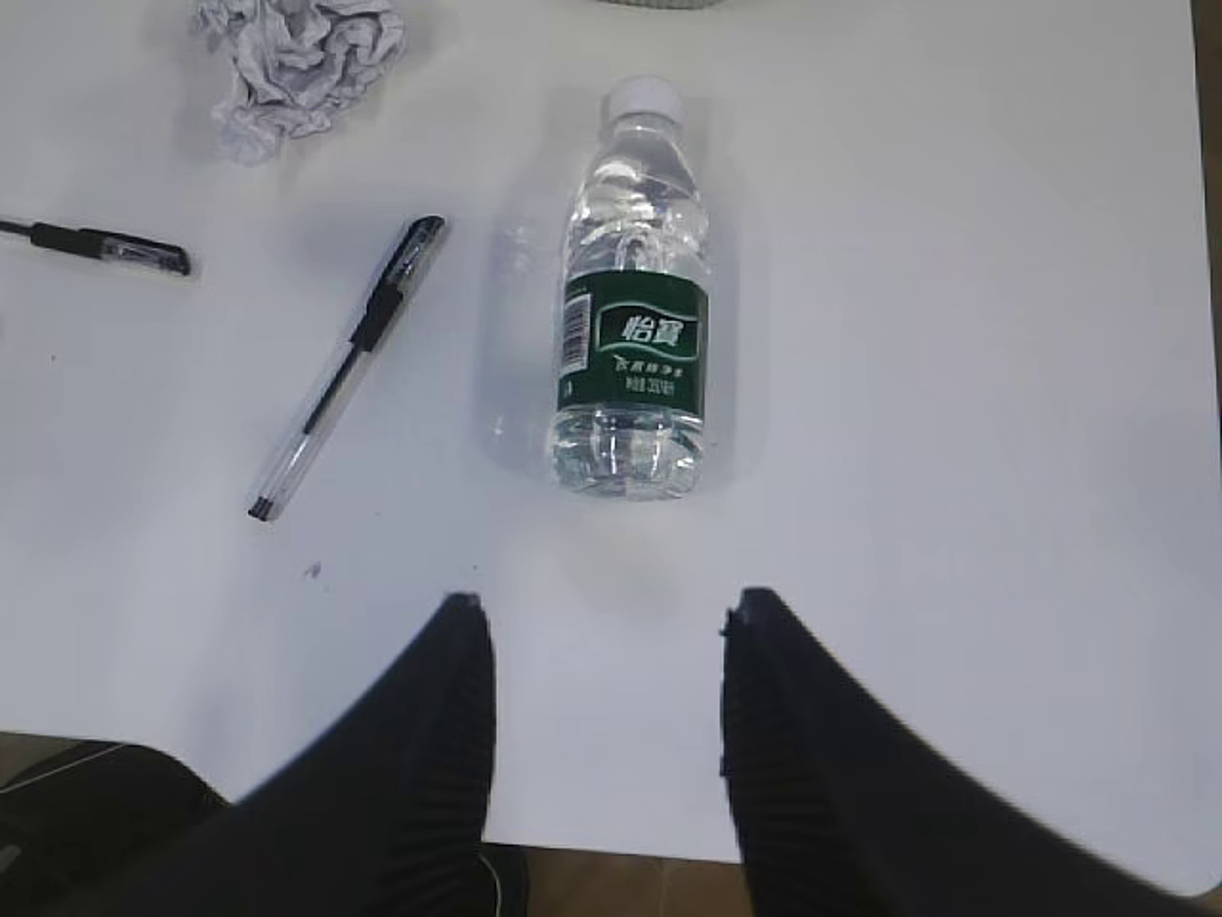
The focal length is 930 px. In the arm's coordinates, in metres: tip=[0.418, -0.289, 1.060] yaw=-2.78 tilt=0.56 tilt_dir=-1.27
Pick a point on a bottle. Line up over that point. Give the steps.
Bottle: pixel (634, 310)
Going straight down, the gripper lands at: (572, 568)
Gap right in the image ≈ 0.024 m
Gap up in the image ≈ 0.099 m
Image right, in the arm's axes = (cos(yaw), sin(yaw)) = (cos(-2.78), sin(-2.78)) = (-0.935, -0.354)
Image up, in the arm's axes = (-sin(yaw), cos(yaw)) = (0.354, -0.935)
Move = gap right × image right + gap up × image up = 0.024 × (-0.935, -0.354) + 0.099 × (0.354, -0.935) = (0.013, -0.101) m
Target = tip + move = (0.418, -0.289) + (0.013, -0.101) = (0.431, -0.390) m
Length of the move = √(0.013² + (-0.101)²) = 0.102 m
Lined up before the move (within 0.02 m)? 0.102 ≥ 0.02, so no
